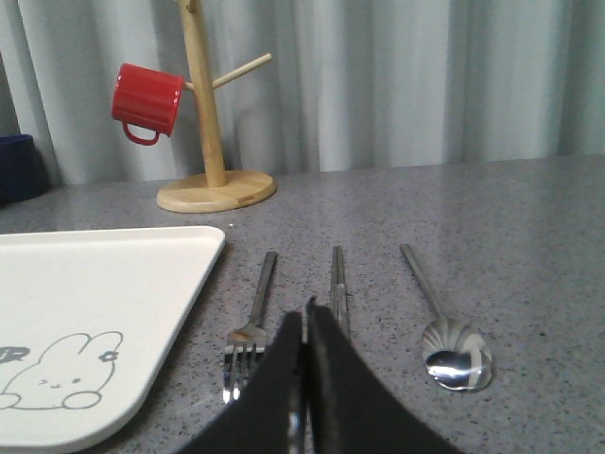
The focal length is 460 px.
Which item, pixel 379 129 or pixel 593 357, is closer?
pixel 593 357

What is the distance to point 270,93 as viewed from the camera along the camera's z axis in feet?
2.080

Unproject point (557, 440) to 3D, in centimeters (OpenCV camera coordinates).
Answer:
(11.6, 10.1, 21.0)

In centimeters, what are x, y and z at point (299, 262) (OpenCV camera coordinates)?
(0.0, 4.0, 39.7)

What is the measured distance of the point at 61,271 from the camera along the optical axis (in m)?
0.406

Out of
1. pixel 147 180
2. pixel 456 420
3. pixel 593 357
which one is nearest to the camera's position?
pixel 456 420

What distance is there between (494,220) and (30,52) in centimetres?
62.8

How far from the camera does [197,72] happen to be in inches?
20.95

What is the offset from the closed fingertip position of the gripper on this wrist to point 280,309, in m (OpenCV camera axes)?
(-0.017, 0.034, 0.213)

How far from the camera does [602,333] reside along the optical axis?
0.281 m

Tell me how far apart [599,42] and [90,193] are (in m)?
0.698

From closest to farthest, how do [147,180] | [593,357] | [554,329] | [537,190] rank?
1. [593,357]
2. [554,329]
3. [537,190]
4. [147,180]

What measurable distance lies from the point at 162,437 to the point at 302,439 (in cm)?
19.3

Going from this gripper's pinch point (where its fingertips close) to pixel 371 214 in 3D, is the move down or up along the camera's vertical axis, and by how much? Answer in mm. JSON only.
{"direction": "up", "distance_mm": 34}

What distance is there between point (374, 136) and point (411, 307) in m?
0.388

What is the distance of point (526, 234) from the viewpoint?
1.386ft

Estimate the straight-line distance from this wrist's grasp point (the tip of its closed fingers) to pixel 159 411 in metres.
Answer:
0.164

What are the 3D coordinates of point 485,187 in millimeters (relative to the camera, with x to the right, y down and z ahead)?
(220, -34, 554)

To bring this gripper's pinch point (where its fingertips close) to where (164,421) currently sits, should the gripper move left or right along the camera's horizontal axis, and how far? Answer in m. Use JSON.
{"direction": "left", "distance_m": 0.072}

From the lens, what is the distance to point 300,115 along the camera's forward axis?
2.134 feet

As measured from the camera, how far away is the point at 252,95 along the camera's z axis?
0.630 meters

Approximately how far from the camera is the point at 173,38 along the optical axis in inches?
24.33

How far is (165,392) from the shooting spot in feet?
0.843

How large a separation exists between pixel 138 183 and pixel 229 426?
643mm

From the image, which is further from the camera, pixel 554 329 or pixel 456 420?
pixel 554 329

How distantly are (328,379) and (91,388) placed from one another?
230mm

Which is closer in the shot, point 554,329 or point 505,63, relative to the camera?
point 554,329
